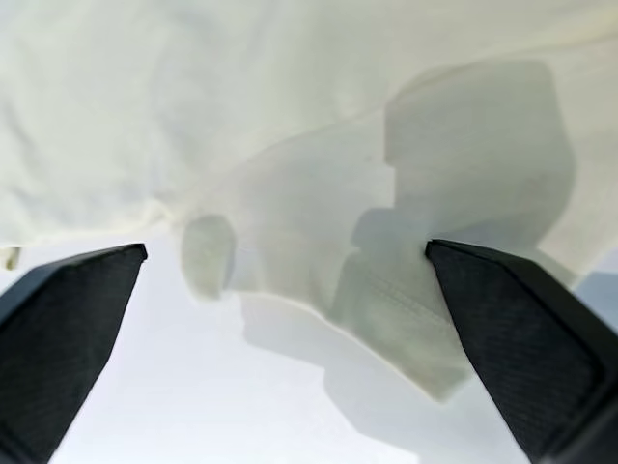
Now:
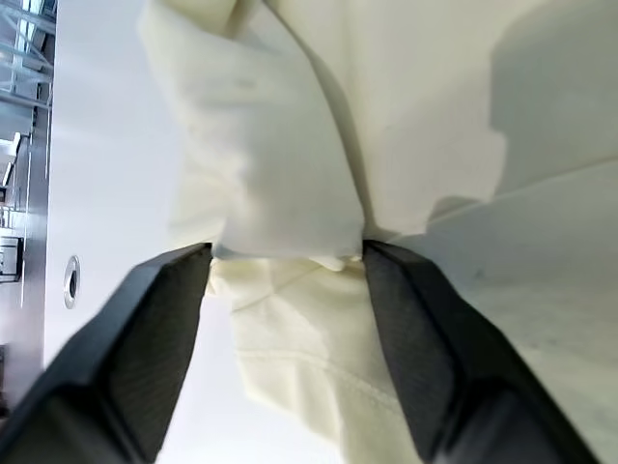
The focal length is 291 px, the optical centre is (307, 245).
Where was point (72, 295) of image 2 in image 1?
out of view
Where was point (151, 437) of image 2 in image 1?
on the gripper
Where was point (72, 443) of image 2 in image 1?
on the gripper
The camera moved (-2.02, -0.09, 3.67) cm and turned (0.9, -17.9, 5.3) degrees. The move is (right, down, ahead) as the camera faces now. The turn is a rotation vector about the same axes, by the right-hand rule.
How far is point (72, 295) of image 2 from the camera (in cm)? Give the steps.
Same point in image 1: out of view, so can't triangulate
Estimated depth ~ 34.8 cm
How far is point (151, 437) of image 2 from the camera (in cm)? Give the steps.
Same point in image 1: it moves with the camera, so can't triangulate
Estimated depth ~ 6.4 cm
